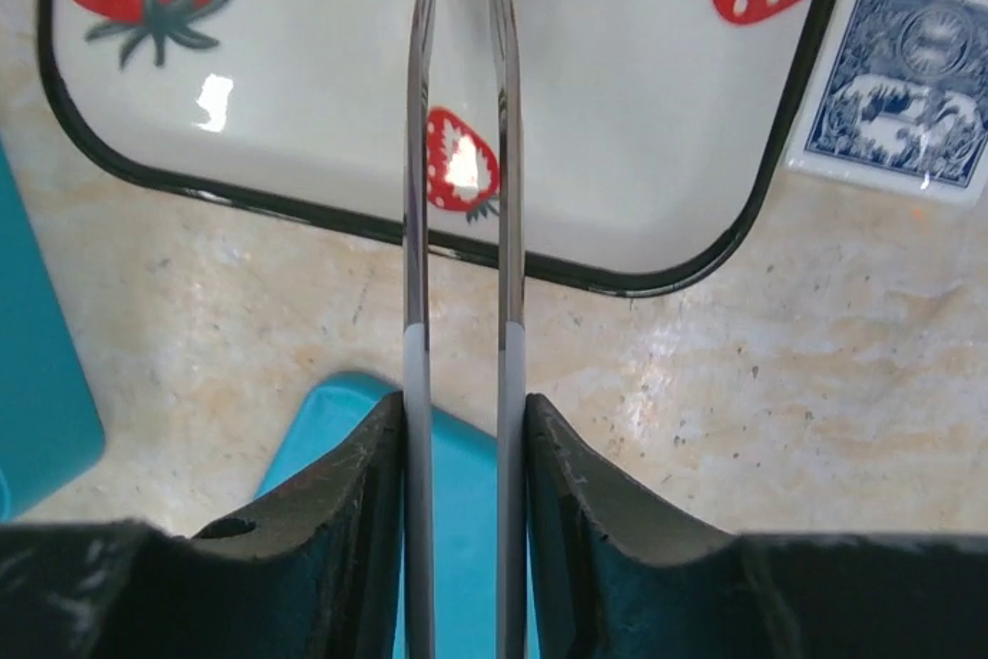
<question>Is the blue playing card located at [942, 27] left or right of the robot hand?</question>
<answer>Right, I think.</answer>
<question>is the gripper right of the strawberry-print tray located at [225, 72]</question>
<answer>yes</answer>
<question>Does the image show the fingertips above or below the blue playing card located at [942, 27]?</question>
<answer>The fingertips appear below the blue playing card located at [942, 27] in the image.</answer>
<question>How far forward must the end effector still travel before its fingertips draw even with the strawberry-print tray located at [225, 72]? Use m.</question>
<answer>0.141 m in the pointing direction.</answer>
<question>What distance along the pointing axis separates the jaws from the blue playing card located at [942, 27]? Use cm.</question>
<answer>11.2 cm ahead.</answer>
